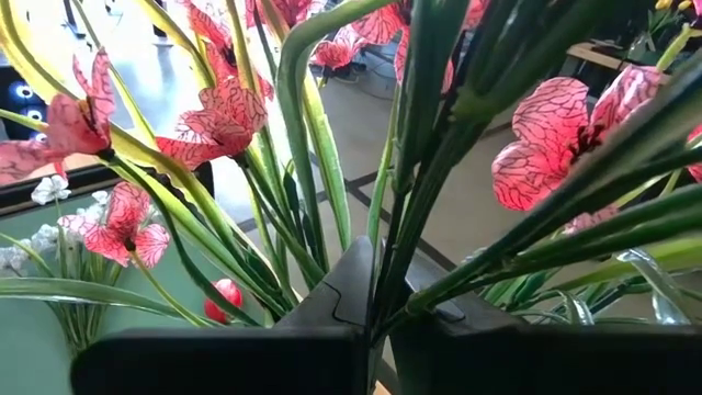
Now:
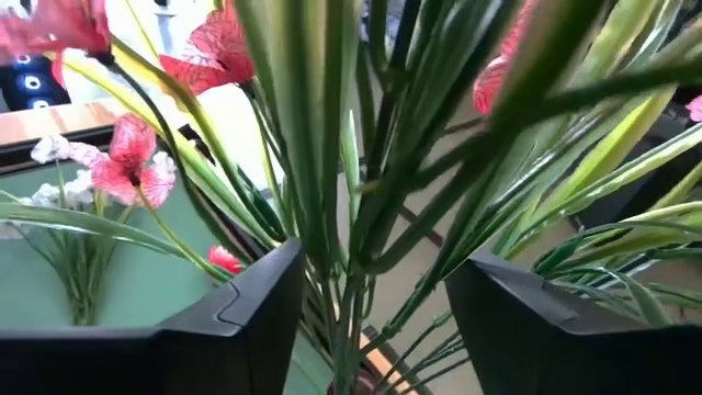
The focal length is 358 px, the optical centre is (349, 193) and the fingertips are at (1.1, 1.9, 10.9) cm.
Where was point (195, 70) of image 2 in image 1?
[190, 149]
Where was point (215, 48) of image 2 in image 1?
[209, 128]
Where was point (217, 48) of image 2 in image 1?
[211, 128]
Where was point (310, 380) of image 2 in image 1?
out of view
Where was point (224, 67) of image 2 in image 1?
[217, 142]
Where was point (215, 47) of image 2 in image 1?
[209, 127]
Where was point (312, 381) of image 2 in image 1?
out of view
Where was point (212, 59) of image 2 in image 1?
[206, 137]
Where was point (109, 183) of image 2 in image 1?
[104, 249]
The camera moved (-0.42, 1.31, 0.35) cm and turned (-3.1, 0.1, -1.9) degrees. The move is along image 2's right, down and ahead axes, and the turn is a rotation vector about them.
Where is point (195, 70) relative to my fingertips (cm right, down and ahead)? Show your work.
Match in image 1: (190, 149)
Lens distortion: small
Corrected for the turn = (190, 149) rotated by (3.1, -0.1, 1.9) degrees = (190, 124)
Parallax in y = 124 - 70 = 54 px
Pixels from centre = 124 - 193 = -69 px
Depth = (focal length * move down - pixels from centre * move ahead) / parallax = (358 * 1.31 - (-69) * 0.35) / 54 = (468.98 - (-24.15)) / 54 = 493.13 / 54 = 9.1 cm
Right of the camera = (x - centre x) * depth / focal length = (195 - 349) * 9.1 / 358 = -3.9 cm
Down from the camera = (y - centre y) * depth / focal length = (70 - 193) * 9.1 / 358 = -3.1 cm
Offset = (right, down, depth) - fingertips = (-3.9, -3.1, 9.1) - (1.1, 1.9, 10.9) = (-5.0, -5.0, -1.8) cm
Would closing now pinch that exact spot? no
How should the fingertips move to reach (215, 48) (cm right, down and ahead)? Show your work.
Match in image 1: (209, 128)
Lens distortion: small
Corrected for the turn = (209, 128) rotated by (3.1, -0.1, 1.9) degrees = (209, 103)
Parallax in y = 103 - 48 = 55 px
Pixels from centre = 103 - 193 = -90 px
Depth = (focal length * move down - pixels from centre * move ahead) / parallax = (358 * 1.31 - (-90) * 0.35) / 55 = (468.98 - (-31.5)) / 55 = 500.48 / 55 = 9.1 cm
Right of the camera = (x - centre x) * depth / focal length = (215 - 349) * 9.1 / 358 = -3.4 cm
Down from the camera = (y - centre y) * depth / focal length = (48 - 193) * 9.1 / 358 = -3.7 cm
Offset = (right, down, depth) - fingertips = (-3.4, -3.7, 9.1) - (1.1, 1.9, 10.9) = (-4.5, -5.6, -1.8) cm
Would closing now pinch that exact spot? no
